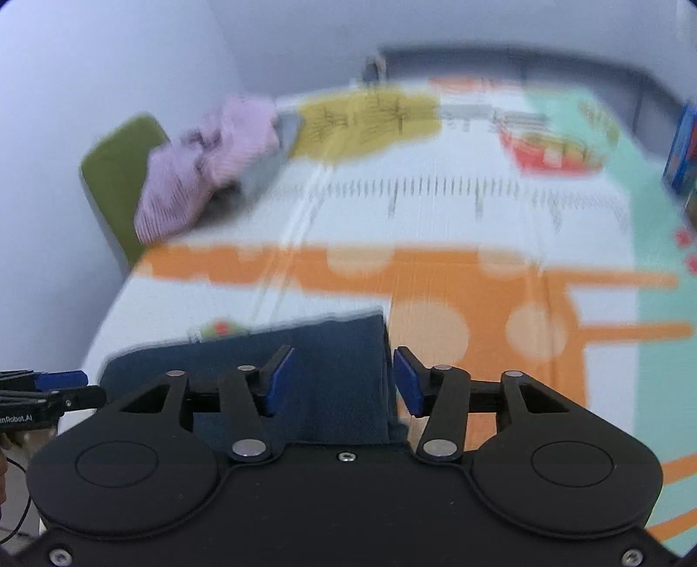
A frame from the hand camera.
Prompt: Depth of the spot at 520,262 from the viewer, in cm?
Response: 29.5 cm

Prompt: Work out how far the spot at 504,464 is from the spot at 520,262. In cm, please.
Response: 29.0 cm

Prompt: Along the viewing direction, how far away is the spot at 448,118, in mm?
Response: 492 mm

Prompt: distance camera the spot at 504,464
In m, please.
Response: 0.049 m

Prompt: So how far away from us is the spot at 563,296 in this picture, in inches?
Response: 10.2 in

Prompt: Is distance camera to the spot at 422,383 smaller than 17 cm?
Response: yes

